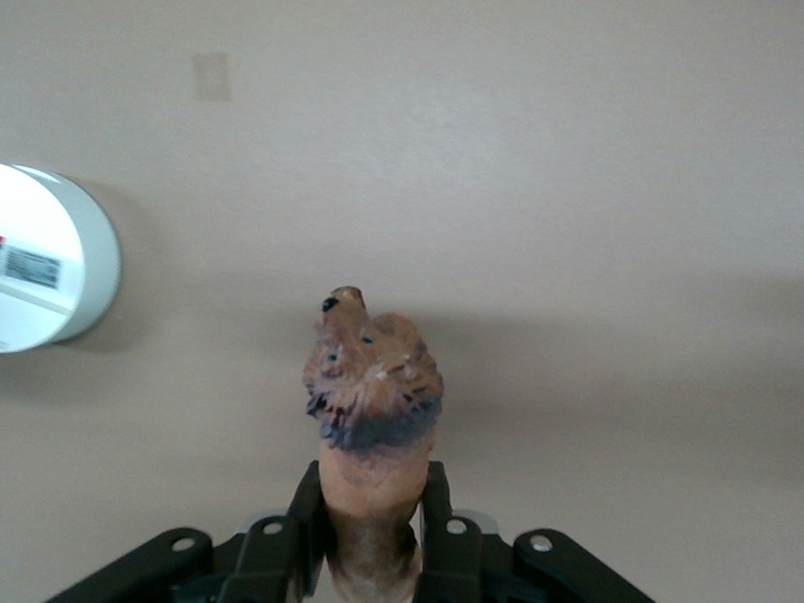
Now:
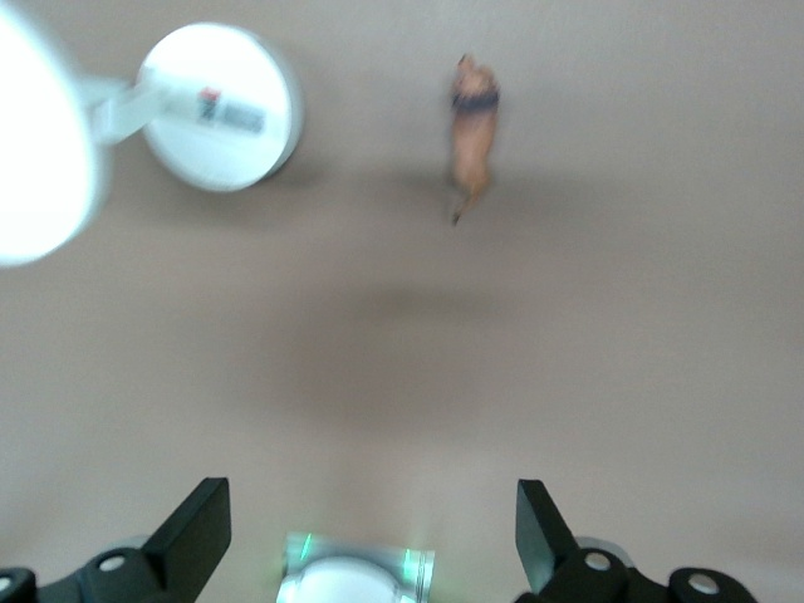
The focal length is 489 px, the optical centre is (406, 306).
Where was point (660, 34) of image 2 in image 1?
[530, 184]
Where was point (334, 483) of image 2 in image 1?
out of view
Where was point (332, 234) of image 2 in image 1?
[156, 409]
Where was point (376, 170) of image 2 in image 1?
[210, 331]
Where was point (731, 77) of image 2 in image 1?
[617, 231]
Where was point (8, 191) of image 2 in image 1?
out of view
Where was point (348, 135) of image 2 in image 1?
[176, 289]
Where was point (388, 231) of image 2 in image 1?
[227, 406]
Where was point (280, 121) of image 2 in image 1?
[79, 272]
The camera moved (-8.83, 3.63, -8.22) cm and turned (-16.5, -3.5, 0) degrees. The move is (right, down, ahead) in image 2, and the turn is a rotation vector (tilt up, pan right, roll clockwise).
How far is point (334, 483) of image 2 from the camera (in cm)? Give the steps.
Same point in image 1: out of view, so can't triangulate
Depth: about 57.3 cm
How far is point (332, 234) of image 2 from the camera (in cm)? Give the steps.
Same point in image 1: (156, 409)
Lens distortion: small
Without the rotation = (156, 409) rotated by (16.5, 3.5, 0) degrees = (197, 266)
Shift in x = 197 - 332 = -135 px
Pixels from centre = 197 - 406 = -209 px
Depth = (focal length * move right - pixels from centre * move ahead) / shift = (489 * (-8.83) - (-209) * (-8.22)) / (-135) = (-4317.87 - 1717.98) / (-135) = -6035.85 / (-135) = 44.7 cm
